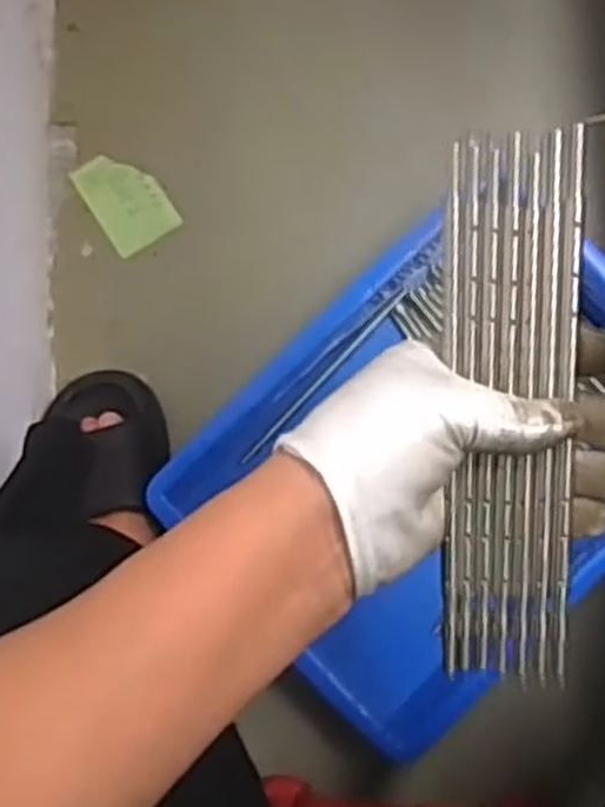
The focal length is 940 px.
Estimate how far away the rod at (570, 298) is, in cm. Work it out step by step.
Endpoints: (574, 126), (559, 686)
Physical span: about 22.1 cm
Span in pixels = sqrt((574 - 559)^2 + (686 - 126)^2) = 560 px
Depth = focal length * physical span / span in pixels = 940 * 22.1 / 560 = 37.1 cm
